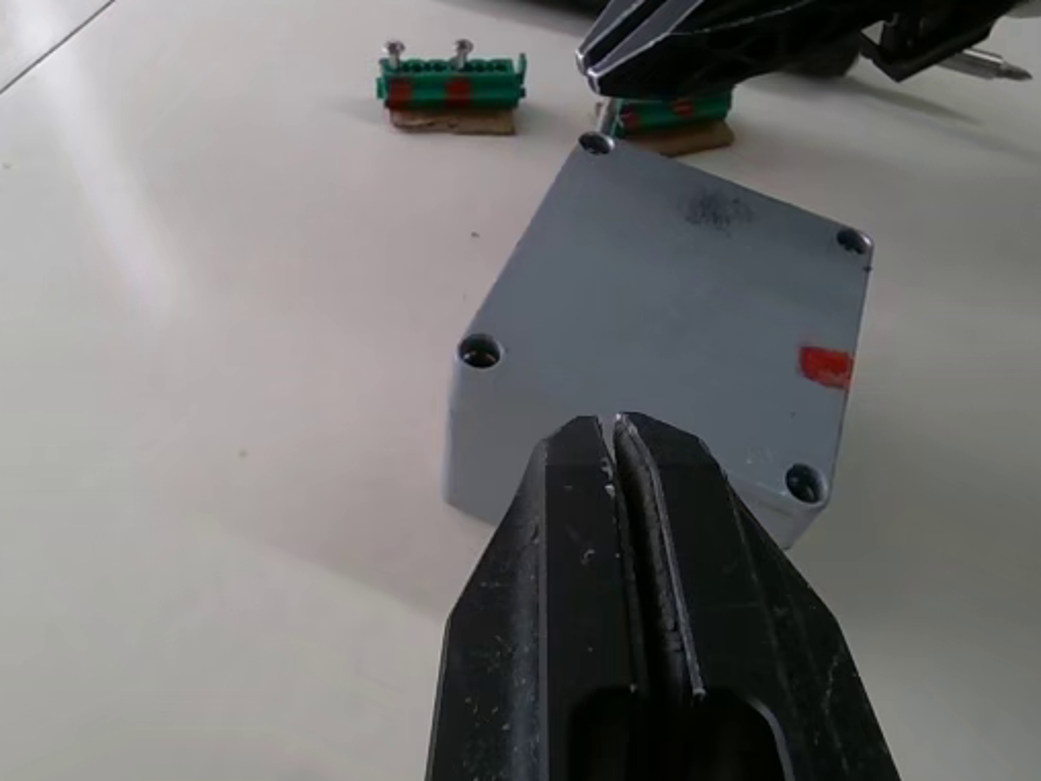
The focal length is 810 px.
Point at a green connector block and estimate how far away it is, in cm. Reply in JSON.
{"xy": [419, 85], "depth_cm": 25.9}
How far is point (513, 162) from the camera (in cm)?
26.3
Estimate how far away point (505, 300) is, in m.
0.158
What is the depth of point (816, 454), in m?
0.147
